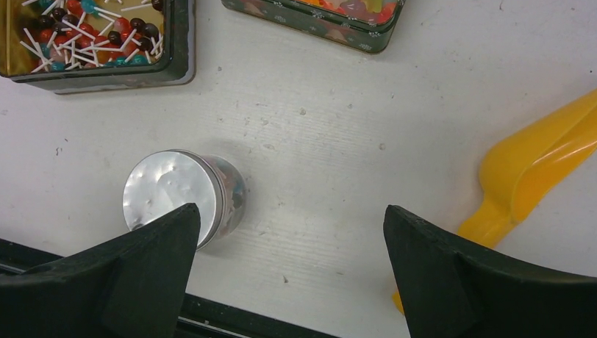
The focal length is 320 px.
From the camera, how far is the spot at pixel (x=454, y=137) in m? 0.275 m
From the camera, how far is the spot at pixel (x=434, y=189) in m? 0.276 m
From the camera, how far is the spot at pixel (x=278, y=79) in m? 0.302 m
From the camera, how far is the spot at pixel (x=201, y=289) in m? 0.307 m
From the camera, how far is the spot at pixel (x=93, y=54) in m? 0.313 m
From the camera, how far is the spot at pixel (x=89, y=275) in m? 0.069 m
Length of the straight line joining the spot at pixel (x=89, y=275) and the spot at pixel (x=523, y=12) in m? 0.347 m
